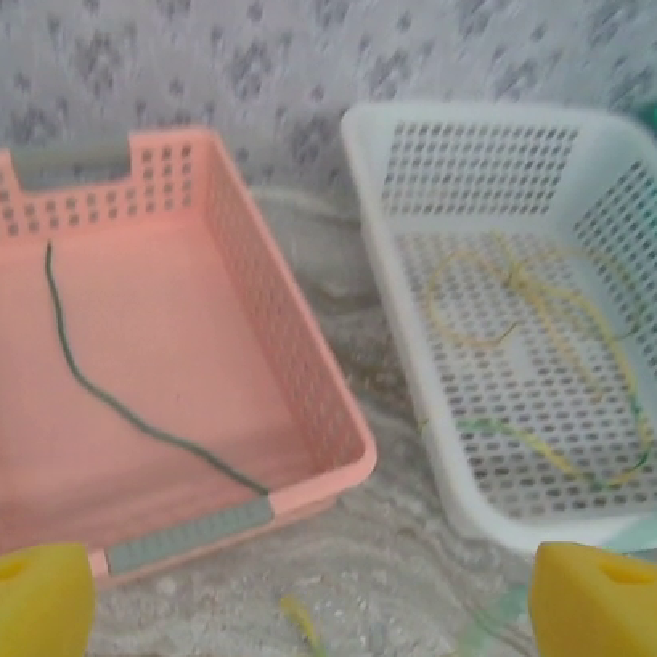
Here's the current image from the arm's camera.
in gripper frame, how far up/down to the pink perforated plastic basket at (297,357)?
Down 11.0 cm
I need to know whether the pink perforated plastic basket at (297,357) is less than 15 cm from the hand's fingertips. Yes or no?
No
